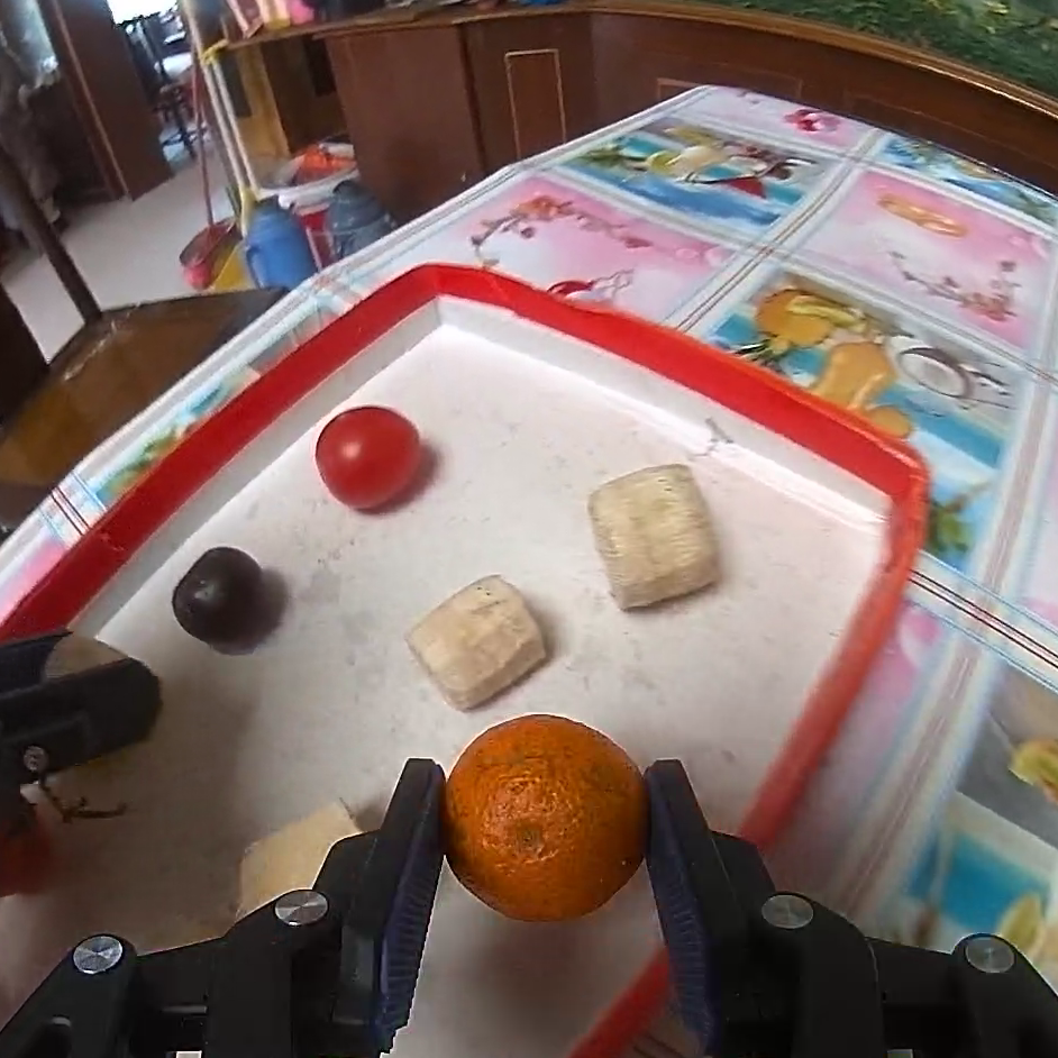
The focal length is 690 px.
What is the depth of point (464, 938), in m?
0.139
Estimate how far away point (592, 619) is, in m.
0.180
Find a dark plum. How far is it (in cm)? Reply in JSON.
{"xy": [219, 598], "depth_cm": 17.2}
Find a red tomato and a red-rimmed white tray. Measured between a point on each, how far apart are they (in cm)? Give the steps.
Red tomato: at (368, 457), depth ~ 19.1 cm
Red-rimmed white tray: at (812, 569), depth ~ 18.3 cm
Gap in the image plane ~ 12.9 cm
Depth gap = 19.1 - 18.3 = 0.8 cm
Straight-line distance = sqrt(gap in the image plane**2 + depth gap**2) = sqrt(12.9**2 + 0.8**2) = 12.9 cm
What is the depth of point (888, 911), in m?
0.134
